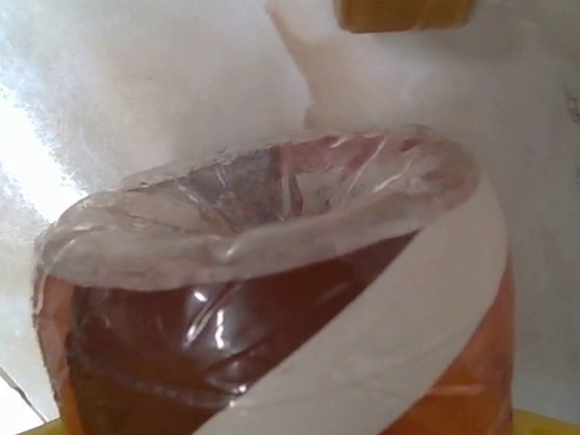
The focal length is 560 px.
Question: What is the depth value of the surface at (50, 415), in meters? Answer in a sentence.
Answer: From the viewpoint of this photo, the surface at (50, 415) is 0.116 metres away.

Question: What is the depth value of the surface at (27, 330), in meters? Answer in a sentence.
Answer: From the viewpoint of this photo, the surface at (27, 330) is 0.112 metres away.

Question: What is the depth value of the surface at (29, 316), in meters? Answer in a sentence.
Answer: From the viewpoint of this photo, the surface at (29, 316) is 0.111 metres away.

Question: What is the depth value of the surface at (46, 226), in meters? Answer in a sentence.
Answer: From the viewpoint of this photo, the surface at (46, 226) is 0.107 metres away.

